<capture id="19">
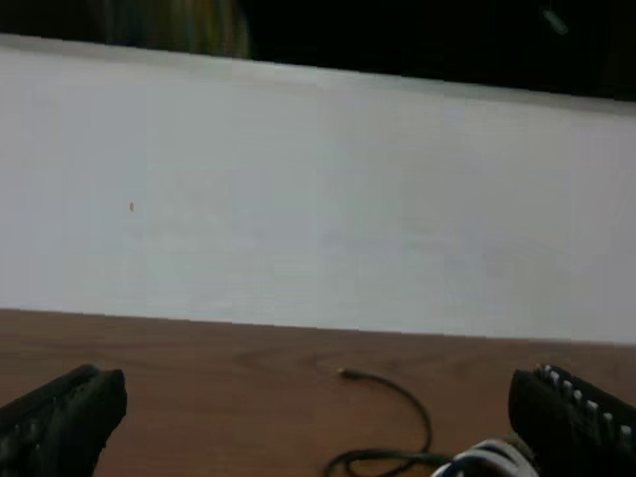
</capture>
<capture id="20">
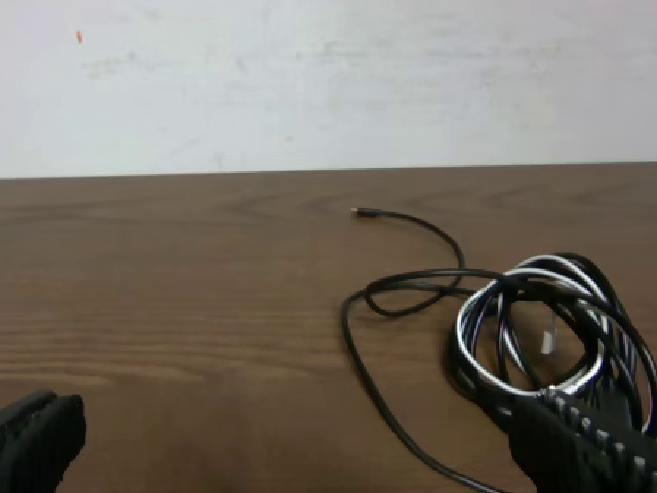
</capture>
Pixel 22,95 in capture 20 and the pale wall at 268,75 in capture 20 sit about 0.287 meters from each other.
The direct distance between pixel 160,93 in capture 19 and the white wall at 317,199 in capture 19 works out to 0.246 meters.
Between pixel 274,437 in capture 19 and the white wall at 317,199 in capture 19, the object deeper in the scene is the white wall at 317,199 in capture 19.
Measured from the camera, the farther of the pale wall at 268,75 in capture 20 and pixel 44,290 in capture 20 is the pale wall at 268,75 in capture 20.
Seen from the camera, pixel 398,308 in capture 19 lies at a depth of 0.639 meters.
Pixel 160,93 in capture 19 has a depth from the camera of 0.557 meters.
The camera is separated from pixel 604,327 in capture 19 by 0.675 meters.
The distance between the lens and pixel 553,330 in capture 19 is 0.668 meters.
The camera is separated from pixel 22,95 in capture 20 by 0.527 meters.
